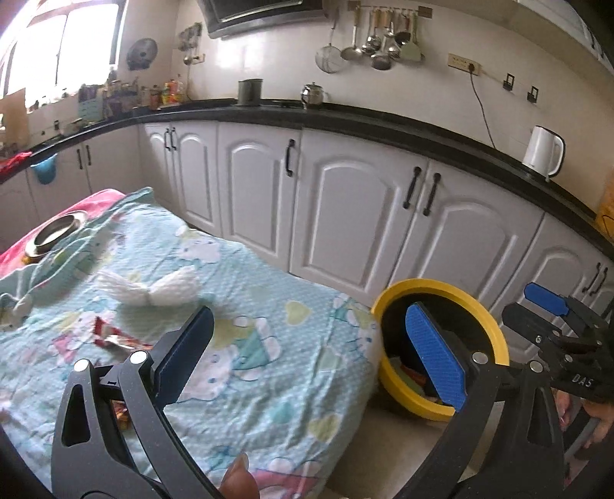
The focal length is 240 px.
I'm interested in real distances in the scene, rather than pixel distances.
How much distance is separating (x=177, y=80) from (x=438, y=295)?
212.6 centimetres

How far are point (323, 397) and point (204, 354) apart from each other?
0.408 feet

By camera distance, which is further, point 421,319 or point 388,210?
point 388,210

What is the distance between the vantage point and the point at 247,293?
28.5 centimetres

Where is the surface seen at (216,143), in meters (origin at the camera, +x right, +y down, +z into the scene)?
(-0.376, -0.421, 0.873)

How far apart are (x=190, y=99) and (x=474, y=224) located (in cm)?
207.7

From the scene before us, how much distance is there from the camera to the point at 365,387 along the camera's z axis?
0.664 ft

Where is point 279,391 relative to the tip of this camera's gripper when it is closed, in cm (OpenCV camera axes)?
(-2.4, 9.9, 5.4)

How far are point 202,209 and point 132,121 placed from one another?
83.4 centimetres

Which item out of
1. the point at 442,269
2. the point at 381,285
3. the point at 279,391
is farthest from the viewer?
the point at 381,285

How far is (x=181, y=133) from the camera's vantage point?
3.117 ft

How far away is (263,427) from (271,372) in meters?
0.057

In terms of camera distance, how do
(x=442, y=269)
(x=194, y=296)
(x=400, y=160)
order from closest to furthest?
(x=194, y=296) → (x=400, y=160) → (x=442, y=269)

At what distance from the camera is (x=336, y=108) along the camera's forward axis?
1078 mm

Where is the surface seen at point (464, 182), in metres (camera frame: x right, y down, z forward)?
(0.422, -0.166, 0.514)

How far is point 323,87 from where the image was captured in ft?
3.506

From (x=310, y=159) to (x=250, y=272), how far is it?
51.5cm

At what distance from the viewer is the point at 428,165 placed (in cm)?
55.0

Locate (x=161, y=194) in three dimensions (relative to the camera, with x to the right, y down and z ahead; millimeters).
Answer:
(-929, -319, 1288)

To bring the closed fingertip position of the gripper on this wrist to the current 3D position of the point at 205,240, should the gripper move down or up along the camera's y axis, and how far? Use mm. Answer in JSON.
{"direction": "up", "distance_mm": 41}

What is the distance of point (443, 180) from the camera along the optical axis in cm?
54.6

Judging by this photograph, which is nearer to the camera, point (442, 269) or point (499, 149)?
point (442, 269)

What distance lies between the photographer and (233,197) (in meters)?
0.964

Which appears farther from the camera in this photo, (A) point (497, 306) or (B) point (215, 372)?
(A) point (497, 306)

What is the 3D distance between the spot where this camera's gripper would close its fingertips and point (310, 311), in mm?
149

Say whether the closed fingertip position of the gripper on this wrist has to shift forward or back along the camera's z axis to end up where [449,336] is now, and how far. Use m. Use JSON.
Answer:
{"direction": "back", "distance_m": 0.053}

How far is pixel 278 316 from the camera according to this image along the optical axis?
0.859ft
